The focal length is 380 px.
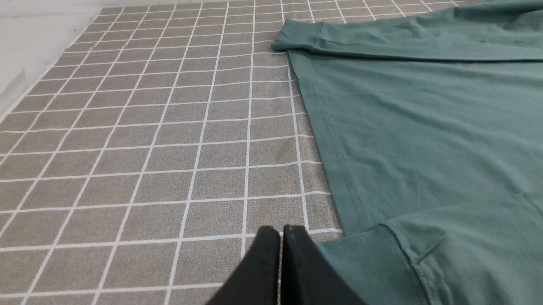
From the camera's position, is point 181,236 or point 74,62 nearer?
point 181,236

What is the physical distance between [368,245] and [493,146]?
169mm

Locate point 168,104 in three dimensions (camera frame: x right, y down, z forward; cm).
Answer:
(-12.1, -6.0, 43.9)

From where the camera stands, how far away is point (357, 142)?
366mm

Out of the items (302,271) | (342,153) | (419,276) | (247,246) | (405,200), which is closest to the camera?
(302,271)

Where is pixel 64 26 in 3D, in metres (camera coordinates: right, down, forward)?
(-0.346, -0.217, 0.638)

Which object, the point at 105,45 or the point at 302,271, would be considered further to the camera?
the point at 105,45

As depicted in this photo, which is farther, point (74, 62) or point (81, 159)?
point (74, 62)

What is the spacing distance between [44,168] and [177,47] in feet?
0.89

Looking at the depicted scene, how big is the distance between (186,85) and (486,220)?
349 mm

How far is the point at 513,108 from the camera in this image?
389mm

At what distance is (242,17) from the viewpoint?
639 millimetres

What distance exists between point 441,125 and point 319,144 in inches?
4.83

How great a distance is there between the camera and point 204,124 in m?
0.40

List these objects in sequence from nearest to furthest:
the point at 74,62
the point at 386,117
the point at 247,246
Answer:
the point at 247,246 → the point at 386,117 → the point at 74,62

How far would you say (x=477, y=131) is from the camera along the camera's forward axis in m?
0.37

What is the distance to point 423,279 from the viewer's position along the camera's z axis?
25.2cm

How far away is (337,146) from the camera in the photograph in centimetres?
36.2

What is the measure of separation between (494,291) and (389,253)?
2.61 inches

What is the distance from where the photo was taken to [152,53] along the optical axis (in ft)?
1.78

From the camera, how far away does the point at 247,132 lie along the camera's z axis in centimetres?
38.9

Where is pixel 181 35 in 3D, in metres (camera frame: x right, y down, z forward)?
(-0.142, -0.188, 0.590)

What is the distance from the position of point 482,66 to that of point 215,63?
0.33m
